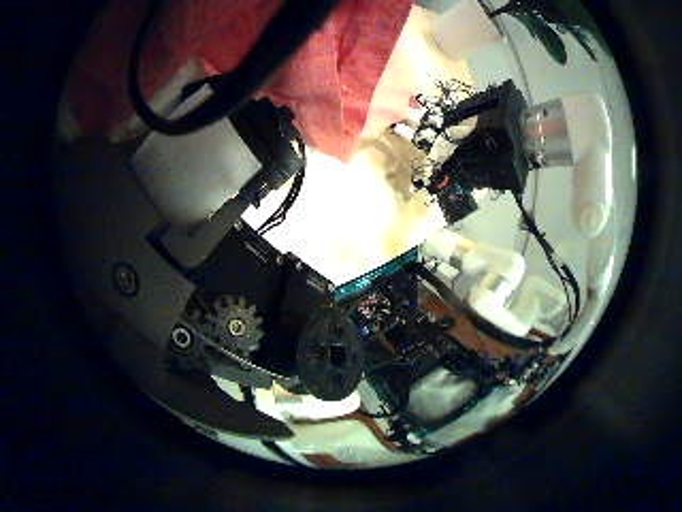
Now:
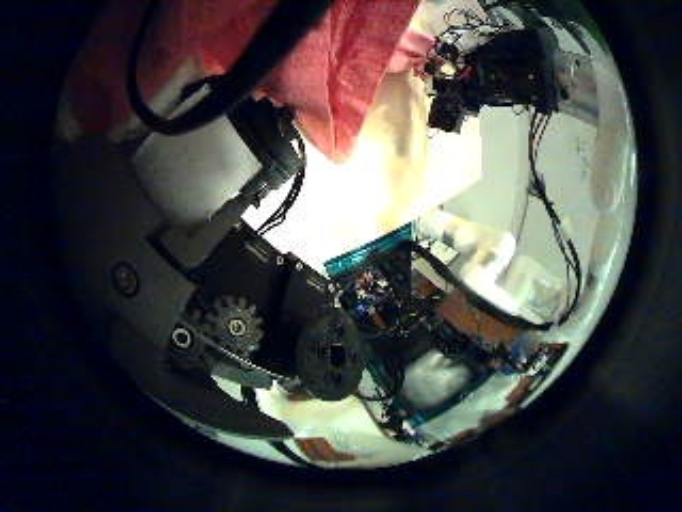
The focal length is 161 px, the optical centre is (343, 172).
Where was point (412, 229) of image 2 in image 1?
[418, 251]
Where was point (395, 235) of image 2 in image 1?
[401, 259]
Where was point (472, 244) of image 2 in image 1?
[481, 267]
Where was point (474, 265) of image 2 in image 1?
[482, 289]
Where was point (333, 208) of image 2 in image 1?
[336, 236]
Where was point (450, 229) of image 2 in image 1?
[459, 252]
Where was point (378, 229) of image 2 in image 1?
[384, 252]
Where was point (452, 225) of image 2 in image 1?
[461, 247]
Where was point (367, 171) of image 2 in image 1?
[372, 197]
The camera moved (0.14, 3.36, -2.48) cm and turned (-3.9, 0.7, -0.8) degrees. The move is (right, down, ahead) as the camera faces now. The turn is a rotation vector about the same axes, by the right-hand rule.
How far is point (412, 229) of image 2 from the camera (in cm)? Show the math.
Same point in image 1: (418, 251)
Lens distortion: too large to triangulate
Estimated depth ≈ 52.5 cm
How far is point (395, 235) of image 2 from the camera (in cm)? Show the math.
Same point in image 1: (401, 259)
Lens distortion: too large to triangulate
Estimated depth ≈ 50.7 cm
